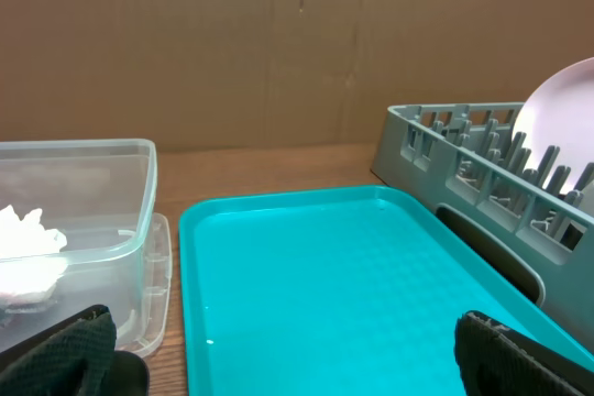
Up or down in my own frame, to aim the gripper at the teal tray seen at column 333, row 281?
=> down
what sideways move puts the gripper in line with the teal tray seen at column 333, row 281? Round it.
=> right 5 cm
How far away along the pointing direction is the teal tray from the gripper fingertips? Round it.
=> about 21 cm
